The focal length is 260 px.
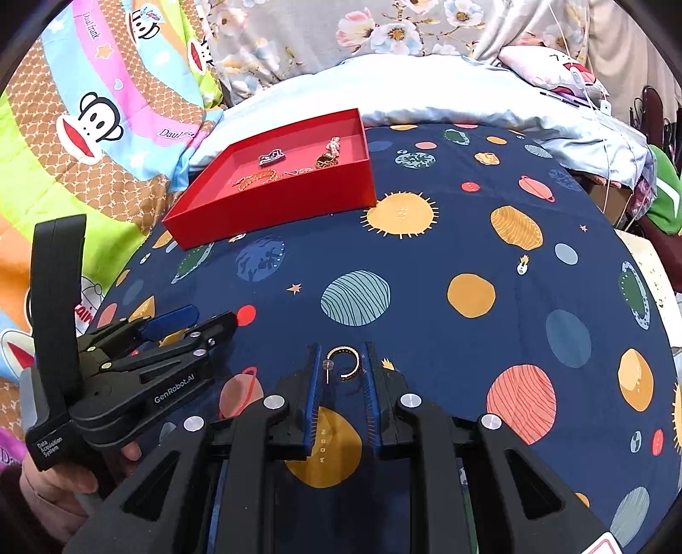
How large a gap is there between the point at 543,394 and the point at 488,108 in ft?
1.541

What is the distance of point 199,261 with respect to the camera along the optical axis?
26.2 centimetres

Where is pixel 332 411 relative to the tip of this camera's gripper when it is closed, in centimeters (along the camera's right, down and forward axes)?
(-0.7, 3.4, 0.8)

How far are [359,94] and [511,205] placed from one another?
0.466 m

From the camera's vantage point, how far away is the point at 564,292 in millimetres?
142

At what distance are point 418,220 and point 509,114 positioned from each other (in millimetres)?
362

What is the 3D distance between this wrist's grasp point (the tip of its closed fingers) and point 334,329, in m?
0.043

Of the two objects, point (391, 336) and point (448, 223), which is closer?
point (391, 336)

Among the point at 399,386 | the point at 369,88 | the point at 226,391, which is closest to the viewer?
the point at 399,386

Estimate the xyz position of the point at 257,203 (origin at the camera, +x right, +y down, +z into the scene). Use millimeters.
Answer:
(-82, -80, 237)

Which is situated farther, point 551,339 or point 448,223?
point 448,223

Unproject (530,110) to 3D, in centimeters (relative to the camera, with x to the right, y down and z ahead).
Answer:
(36.3, -34.0, 32.3)

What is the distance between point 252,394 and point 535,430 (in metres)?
0.172

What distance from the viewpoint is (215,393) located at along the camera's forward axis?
0.520 feet

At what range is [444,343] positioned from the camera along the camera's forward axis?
0.483ft

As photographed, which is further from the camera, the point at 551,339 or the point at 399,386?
the point at 551,339

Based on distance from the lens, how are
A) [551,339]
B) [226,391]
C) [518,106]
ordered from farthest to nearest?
[518,106] → [226,391] → [551,339]

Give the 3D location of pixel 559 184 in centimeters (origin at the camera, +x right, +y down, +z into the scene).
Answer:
(26.0, -12.3, 22.0)

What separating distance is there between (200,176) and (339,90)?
0.479 m

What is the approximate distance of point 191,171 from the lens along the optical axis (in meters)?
0.470

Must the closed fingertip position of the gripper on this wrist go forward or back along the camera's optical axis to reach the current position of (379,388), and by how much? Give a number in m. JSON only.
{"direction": "back", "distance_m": 0.045}

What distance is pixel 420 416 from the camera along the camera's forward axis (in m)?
0.067

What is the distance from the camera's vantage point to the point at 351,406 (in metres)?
0.137

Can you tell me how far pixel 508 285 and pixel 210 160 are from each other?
1.831ft

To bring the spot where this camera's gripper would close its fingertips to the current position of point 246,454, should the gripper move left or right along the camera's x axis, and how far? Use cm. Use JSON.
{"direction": "left", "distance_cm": 2.5}

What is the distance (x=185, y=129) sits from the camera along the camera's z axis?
526mm

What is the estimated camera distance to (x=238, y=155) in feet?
1.345
